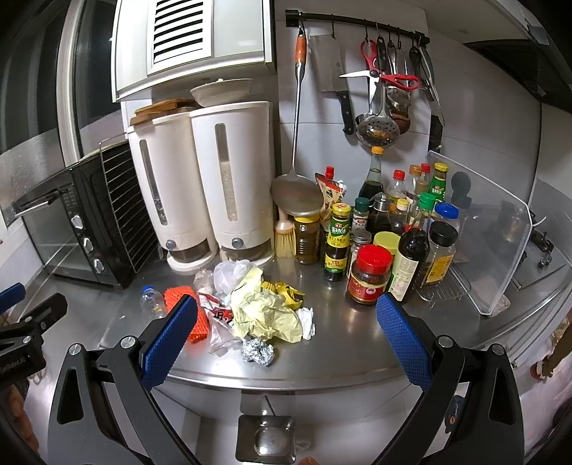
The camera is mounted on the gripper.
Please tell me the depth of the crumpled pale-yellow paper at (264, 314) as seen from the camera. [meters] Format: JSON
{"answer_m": 0.328}
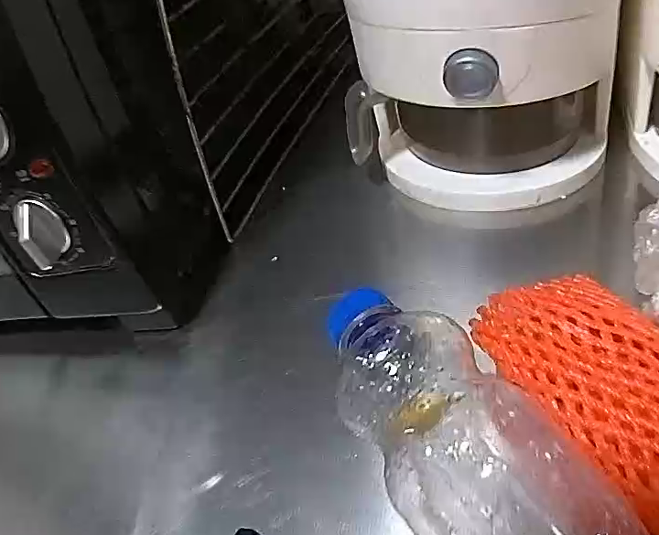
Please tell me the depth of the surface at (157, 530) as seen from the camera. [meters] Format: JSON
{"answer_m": 0.234}
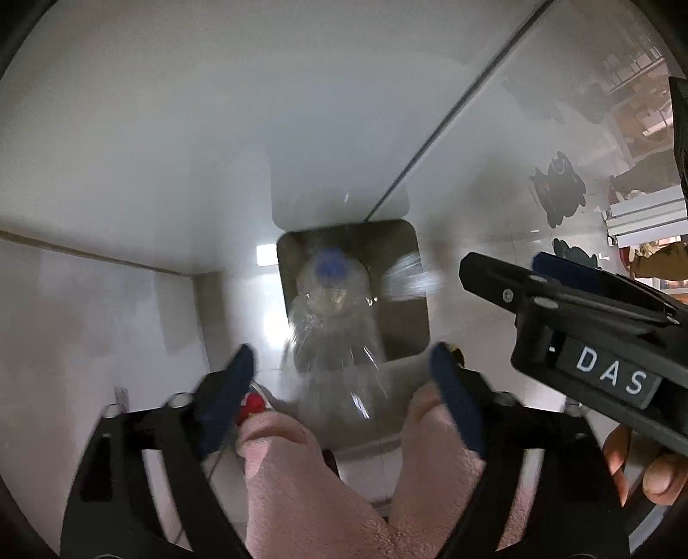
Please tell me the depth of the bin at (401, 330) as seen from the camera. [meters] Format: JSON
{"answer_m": 0.363}
